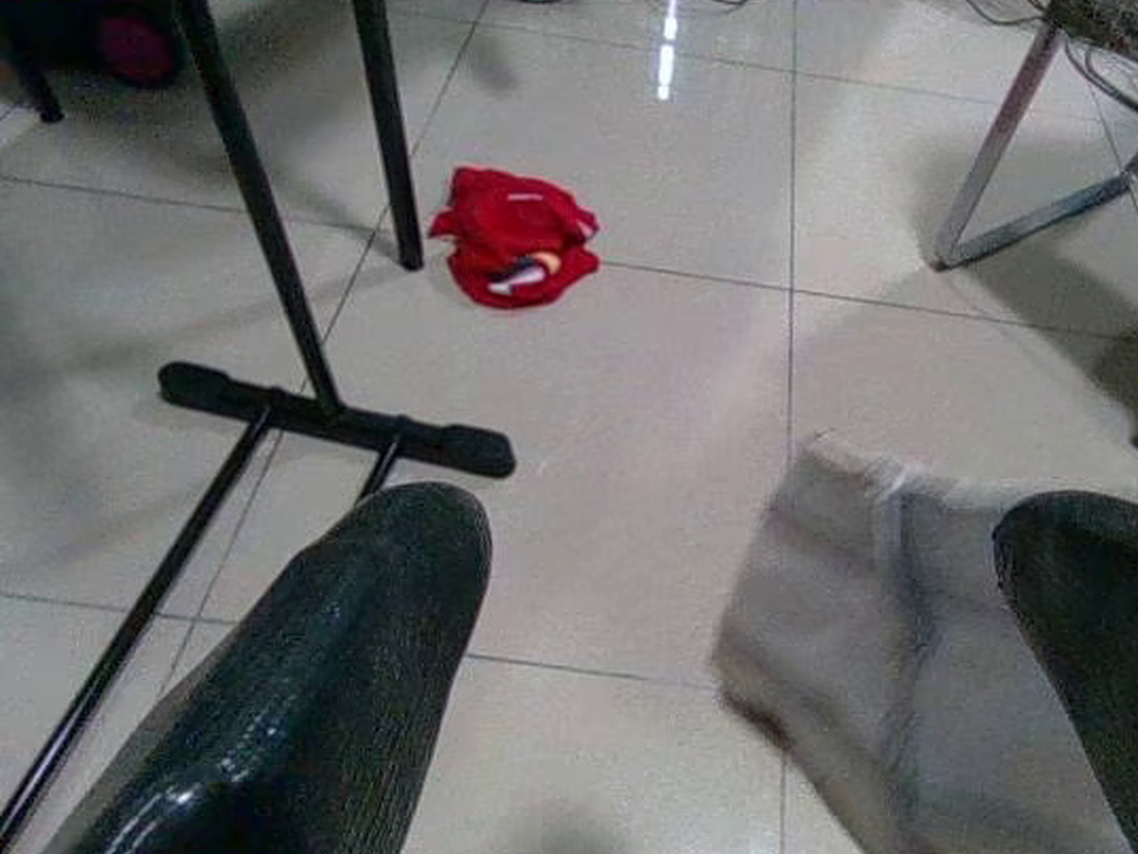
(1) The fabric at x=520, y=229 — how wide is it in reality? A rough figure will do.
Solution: Around 22 cm
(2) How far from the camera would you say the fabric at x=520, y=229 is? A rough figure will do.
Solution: Around 108 cm
